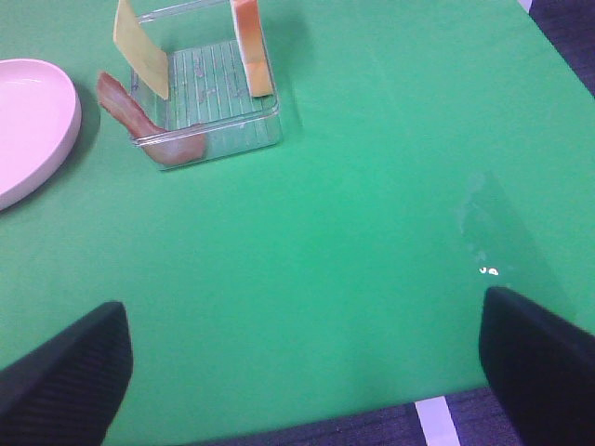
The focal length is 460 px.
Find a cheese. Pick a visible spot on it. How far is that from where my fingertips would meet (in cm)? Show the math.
Where the fingertips would meet: pixel (298, 327), depth ≈ 12.0 cm
Cheese: pixel (248, 45), depth ≈ 41.0 cm
Forward = object depth − fingertip depth = 41.0 − 12.0 = 29.0 cm
Right of the fingertips ≈ -4.3 cm
Down from the fingertips ≈ -17.3 cm
Total distance = √(forward² + right² + down²) = √(29.0² + (-4.3)² + (-17.3)²) = 34.0 cm
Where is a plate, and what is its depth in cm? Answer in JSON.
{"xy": [40, 104], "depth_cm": 49.7}
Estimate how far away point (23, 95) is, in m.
0.511
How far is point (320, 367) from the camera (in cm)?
31.7
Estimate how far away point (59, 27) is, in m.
0.583
